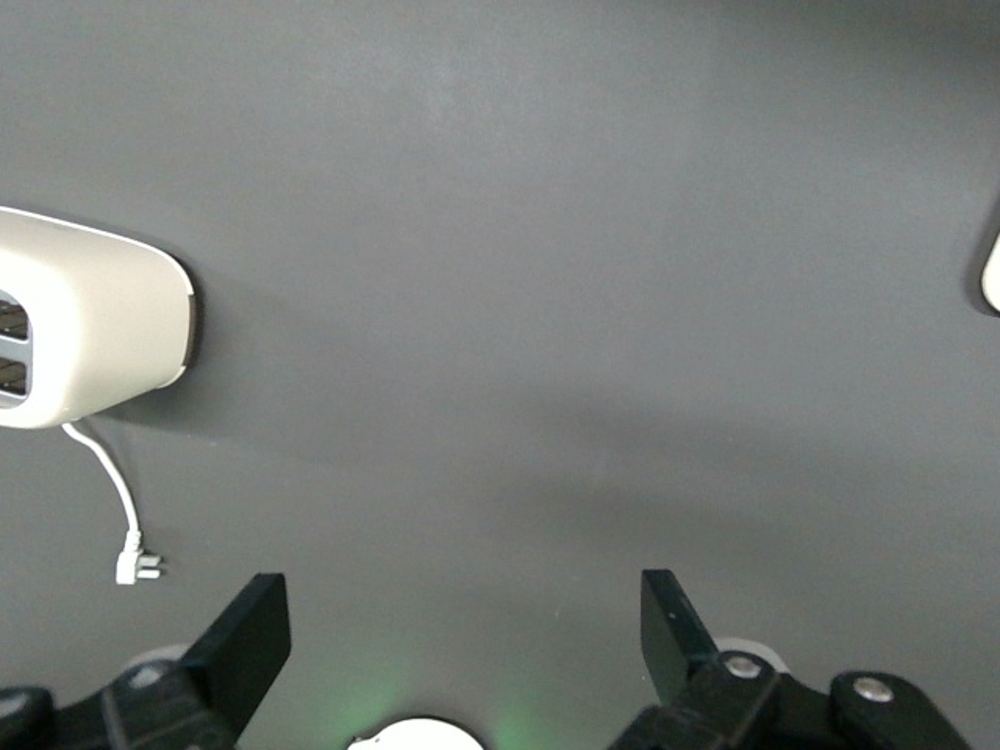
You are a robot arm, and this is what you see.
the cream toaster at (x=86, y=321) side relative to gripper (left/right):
Left.
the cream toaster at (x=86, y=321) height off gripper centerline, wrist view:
Up 8 centimeters.
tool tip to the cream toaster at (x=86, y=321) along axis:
28 centimeters.
